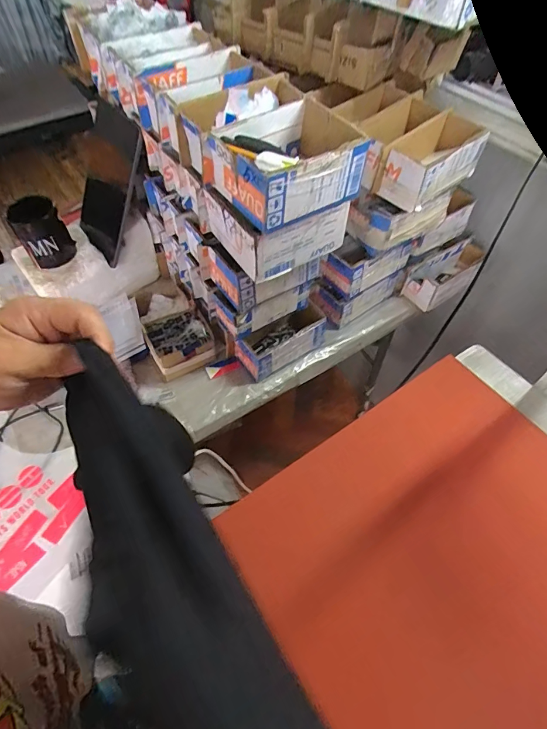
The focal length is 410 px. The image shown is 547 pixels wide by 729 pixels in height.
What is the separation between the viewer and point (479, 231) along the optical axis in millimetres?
857

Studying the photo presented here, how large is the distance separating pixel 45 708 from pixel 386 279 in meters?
0.77

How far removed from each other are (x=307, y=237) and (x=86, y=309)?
0.35 m

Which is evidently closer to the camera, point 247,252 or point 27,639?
point 27,639

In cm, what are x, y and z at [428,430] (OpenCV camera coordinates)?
(20.6, 8.8, 54.8)

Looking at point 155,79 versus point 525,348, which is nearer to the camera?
point 155,79

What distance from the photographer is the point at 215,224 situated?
1.985ft

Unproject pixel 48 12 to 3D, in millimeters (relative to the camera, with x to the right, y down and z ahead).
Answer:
(-788, -1232, 1443)

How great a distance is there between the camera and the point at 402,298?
890mm

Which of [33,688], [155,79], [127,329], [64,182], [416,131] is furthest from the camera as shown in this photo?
[64,182]

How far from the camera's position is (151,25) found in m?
0.64

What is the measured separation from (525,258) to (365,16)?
53.5 cm

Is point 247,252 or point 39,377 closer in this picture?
point 39,377

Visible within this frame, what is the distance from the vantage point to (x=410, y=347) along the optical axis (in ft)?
3.95

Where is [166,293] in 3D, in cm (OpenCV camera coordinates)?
(-21.6, -14.2, 83.0)

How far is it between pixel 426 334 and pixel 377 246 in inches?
21.63

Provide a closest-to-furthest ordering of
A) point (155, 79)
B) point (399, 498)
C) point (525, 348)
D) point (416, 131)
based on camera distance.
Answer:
point (399, 498)
point (155, 79)
point (416, 131)
point (525, 348)

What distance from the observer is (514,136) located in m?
0.74

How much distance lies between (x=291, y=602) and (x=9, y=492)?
469 mm

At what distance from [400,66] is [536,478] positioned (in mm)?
713

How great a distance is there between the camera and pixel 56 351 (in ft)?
0.89

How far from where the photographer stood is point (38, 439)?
27.05 inches

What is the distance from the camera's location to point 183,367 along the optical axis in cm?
75.6
